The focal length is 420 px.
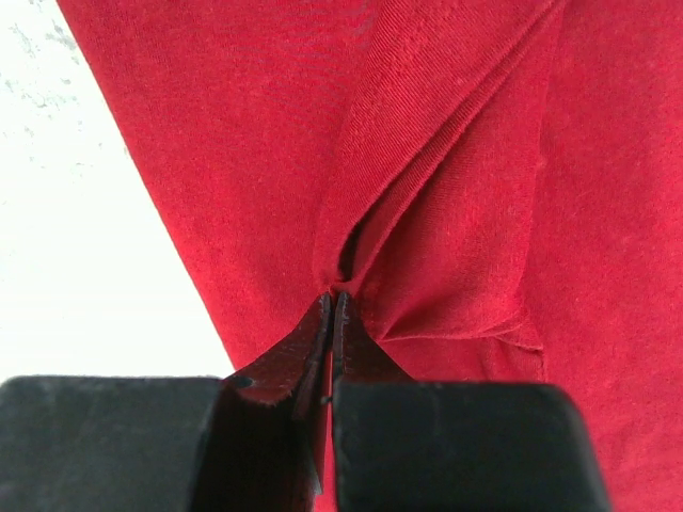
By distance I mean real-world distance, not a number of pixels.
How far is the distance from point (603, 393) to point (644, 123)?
10.6 cm

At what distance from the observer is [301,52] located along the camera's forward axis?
0.124m

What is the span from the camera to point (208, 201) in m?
0.142

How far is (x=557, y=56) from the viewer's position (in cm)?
12.5

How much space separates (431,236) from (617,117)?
7.0cm

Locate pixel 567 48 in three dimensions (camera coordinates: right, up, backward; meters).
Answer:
(0.065, 0.062, -0.124)

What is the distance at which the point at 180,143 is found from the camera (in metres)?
0.135

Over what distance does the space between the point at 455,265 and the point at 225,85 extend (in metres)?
0.091

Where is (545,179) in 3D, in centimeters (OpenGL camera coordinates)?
(6.5, 2.5, -13.9)

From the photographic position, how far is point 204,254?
0.149m

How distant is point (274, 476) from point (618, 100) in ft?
0.469

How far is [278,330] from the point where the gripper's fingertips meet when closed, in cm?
2.7

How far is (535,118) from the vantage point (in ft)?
0.419

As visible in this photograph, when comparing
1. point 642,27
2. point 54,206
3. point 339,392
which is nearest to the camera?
point 339,392

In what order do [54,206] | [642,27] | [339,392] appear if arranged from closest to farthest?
[339,392]
[642,27]
[54,206]

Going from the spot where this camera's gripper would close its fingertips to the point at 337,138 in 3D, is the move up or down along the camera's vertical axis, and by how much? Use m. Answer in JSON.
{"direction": "up", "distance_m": 0.055}

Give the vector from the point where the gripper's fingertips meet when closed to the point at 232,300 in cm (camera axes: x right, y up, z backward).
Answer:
(-3.9, 0.1, -0.7)

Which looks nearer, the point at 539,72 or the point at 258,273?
the point at 539,72

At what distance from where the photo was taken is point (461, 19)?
113mm

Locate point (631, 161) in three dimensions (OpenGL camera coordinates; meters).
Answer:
(0.093, 0.030, -0.137)

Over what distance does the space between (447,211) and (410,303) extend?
35 millimetres

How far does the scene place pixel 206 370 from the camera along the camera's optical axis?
0.175 meters

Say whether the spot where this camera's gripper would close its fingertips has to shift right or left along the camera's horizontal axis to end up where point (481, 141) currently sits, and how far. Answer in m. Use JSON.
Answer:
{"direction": "right", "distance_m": 0.044}

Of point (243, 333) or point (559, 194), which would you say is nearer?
point (559, 194)

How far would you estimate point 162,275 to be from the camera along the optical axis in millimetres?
159

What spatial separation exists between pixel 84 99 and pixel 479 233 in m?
0.136
